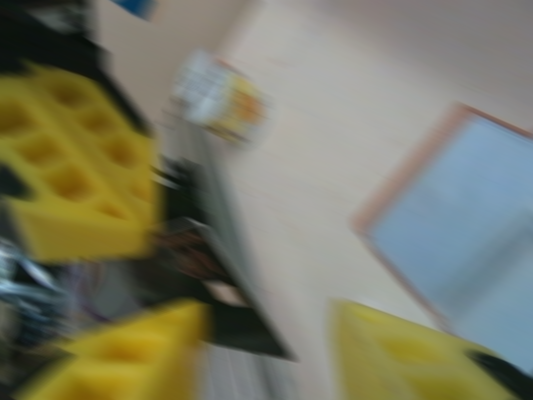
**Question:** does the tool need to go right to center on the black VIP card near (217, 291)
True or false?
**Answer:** False.

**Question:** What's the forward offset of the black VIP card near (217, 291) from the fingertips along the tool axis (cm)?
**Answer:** 1.2

